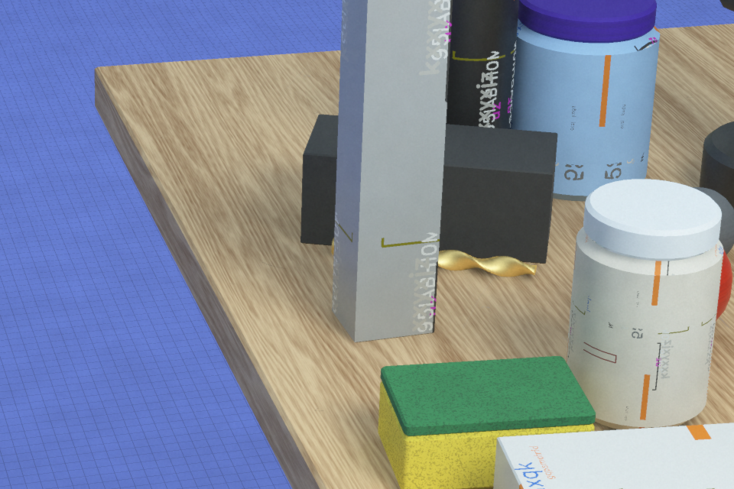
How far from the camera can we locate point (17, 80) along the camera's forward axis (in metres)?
3.344

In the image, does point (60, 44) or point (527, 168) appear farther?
point (60, 44)

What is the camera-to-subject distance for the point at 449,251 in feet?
3.873

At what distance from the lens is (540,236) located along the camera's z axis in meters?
1.187

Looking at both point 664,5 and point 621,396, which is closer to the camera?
point 621,396

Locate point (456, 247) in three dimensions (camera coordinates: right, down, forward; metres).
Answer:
(0.048, 0.001, 1.195)

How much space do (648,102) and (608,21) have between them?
2.48 inches

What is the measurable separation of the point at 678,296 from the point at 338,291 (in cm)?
19.6

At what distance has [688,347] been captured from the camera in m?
1.011

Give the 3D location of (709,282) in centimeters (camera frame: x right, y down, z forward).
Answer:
(15.5, 1.7, 100.5)

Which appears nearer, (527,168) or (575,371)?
(575,371)

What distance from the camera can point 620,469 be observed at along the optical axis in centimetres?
92.4

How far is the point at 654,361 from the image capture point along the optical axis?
100.8 centimetres

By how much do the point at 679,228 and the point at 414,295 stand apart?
6.45 inches

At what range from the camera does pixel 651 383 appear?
1013mm

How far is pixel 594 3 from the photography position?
124.8 cm

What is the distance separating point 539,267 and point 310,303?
0.434 feet
